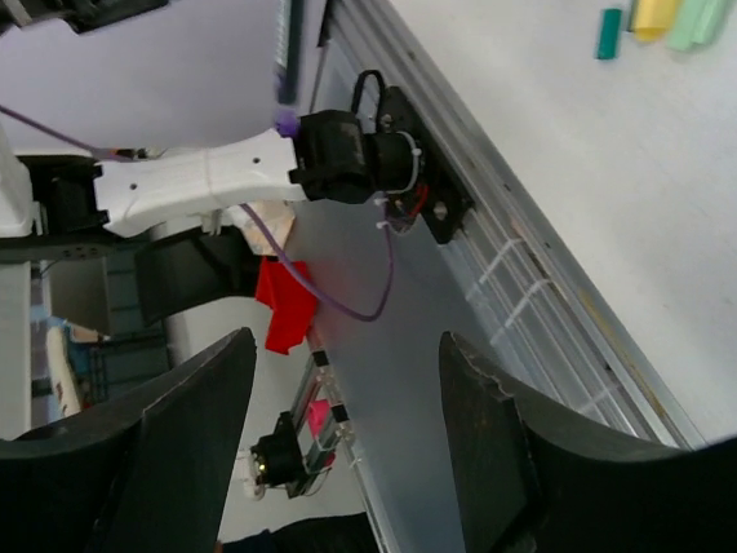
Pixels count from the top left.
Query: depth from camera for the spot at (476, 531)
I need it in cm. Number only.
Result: 10.2
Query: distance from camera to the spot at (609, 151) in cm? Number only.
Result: 35.1
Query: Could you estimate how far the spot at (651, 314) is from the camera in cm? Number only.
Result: 33.7
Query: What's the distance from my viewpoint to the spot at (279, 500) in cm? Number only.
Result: 145.6
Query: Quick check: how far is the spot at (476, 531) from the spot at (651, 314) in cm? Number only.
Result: 28.9
